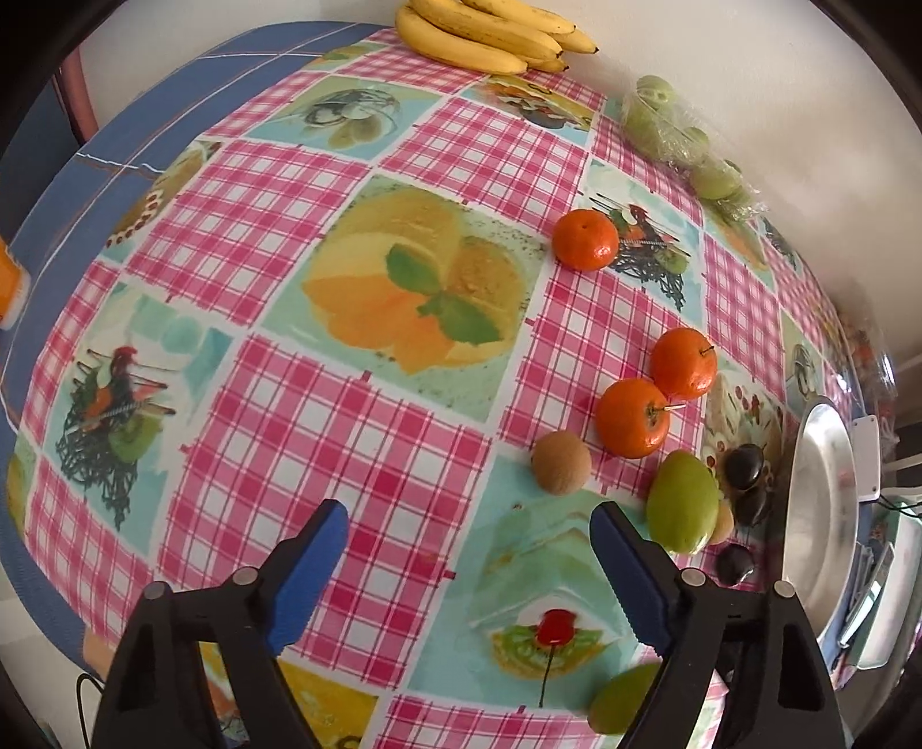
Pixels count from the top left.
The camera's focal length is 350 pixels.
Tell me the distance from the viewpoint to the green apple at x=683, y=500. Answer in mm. approx. 137 millimetres
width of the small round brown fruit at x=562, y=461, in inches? approx. 1.0 inches
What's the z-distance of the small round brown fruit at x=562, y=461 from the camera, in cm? approx. 13.7 centimetres
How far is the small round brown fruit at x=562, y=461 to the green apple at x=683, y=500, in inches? approx. 2.6 inches
